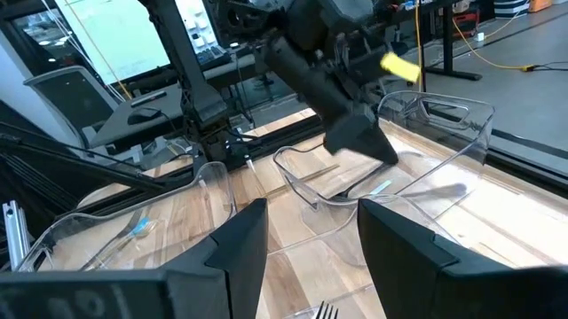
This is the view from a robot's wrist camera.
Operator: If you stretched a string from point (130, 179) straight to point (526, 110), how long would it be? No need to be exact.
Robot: 101 inches
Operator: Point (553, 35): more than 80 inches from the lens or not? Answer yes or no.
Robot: yes
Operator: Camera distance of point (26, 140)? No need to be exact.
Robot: 20 inches
